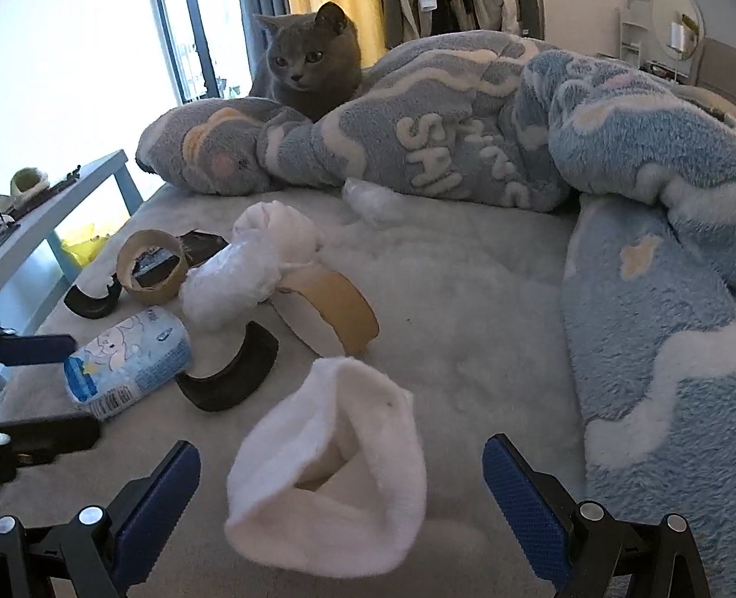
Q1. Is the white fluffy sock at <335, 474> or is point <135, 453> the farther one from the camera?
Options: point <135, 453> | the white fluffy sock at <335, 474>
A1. point <135, 453>

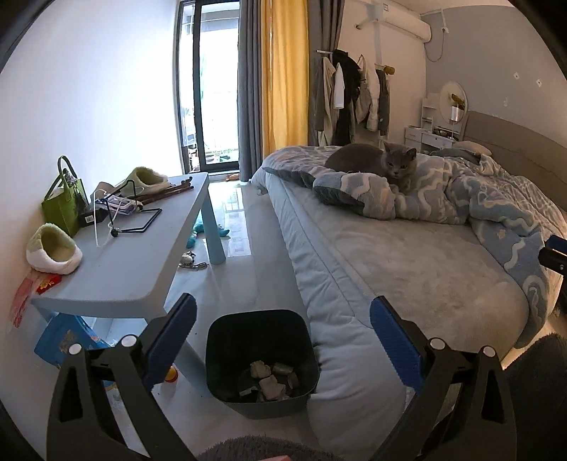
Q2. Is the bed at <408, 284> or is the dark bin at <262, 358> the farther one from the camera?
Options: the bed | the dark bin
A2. the dark bin

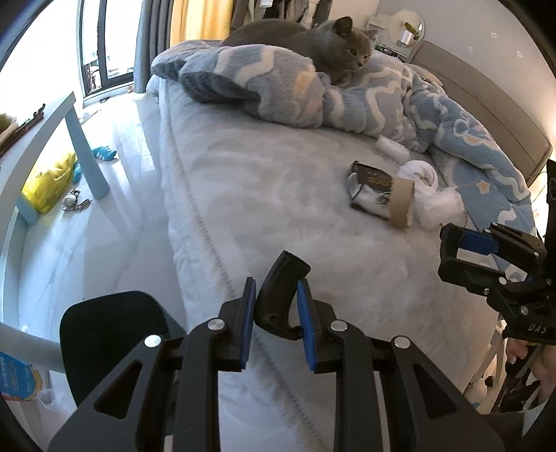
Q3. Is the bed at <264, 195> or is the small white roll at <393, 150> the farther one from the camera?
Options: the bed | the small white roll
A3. the small white roll

